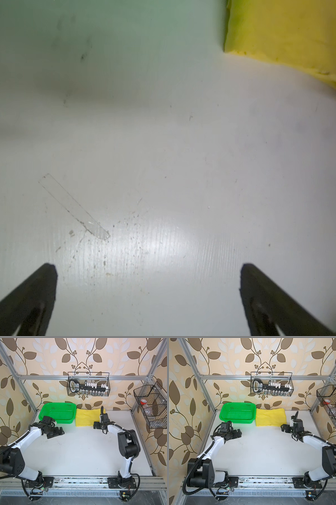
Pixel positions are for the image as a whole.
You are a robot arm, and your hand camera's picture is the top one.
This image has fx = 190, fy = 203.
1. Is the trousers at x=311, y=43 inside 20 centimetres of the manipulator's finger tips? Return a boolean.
False
